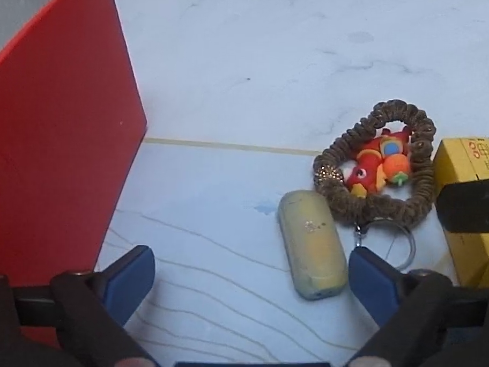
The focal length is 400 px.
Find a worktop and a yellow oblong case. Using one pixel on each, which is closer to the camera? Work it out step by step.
Worktop: pixel (316, 35), depth ≈ 29.0 cm
Yellow oblong case: pixel (311, 242), depth ≈ 15.6 cm
Compare the depths: 15.6 < 29.0
Closer: yellow oblong case
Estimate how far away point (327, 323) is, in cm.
14.6
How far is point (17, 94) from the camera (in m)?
0.11
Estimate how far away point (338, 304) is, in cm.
15.2
